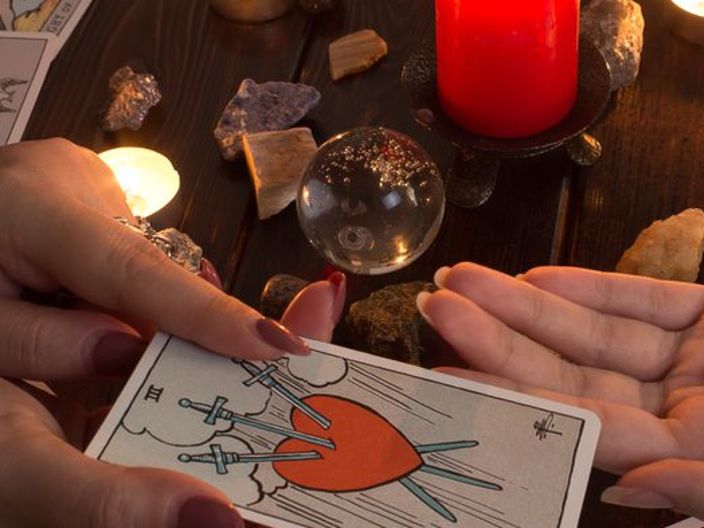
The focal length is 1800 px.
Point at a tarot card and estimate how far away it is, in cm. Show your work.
Location: (371, 460)
Opposite edges: (121, 395), (577, 508)
Apparent span = sqrt((577 - 121)^2 + (508 - 395)^2) = 470 px
Real span ≈ 12.7 cm
Distance = focal length * real span / apparent span = 1800 * 12.7 / 470 = 48.6 cm
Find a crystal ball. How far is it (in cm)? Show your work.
Location: (371, 200)
Opposite edges: (335, 264), (407, 136)
Apparent span = sqrt((407 - 335)^2 + (264 - 136)^2) = 147 px
Real span ≈ 4.5 cm
Distance = focal length * real span / apparent span = 1800 * 4.5 / 147 = 55.1 cm
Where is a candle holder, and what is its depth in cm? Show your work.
Location: (495, 151)
Opposite edges: (419, 124), (599, 116)
Apparent span = sqrt((599 - 419)^2 + (124 - 116)^2) = 180 px
Real span ≈ 5.8 cm
Distance = focal length * real span / apparent span = 1800 * 5.8 / 180 = 58.0 cm
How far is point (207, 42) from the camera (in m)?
0.65
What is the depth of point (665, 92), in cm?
62.4
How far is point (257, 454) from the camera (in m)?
0.49
